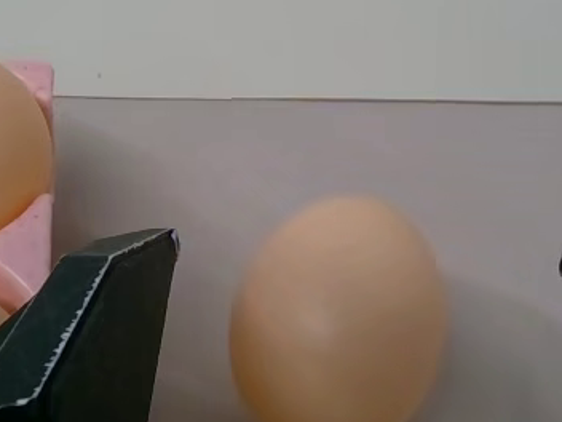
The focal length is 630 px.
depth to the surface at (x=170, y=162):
15.4 cm
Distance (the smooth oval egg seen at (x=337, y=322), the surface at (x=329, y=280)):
0.7 cm
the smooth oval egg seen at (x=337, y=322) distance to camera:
9.7 cm
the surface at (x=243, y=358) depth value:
10.6 cm
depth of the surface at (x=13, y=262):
11.0 cm
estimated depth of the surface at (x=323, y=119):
17.0 cm
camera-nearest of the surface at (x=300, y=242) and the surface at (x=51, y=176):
The surface at (x=300, y=242)
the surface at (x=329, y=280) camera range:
10.0 cm
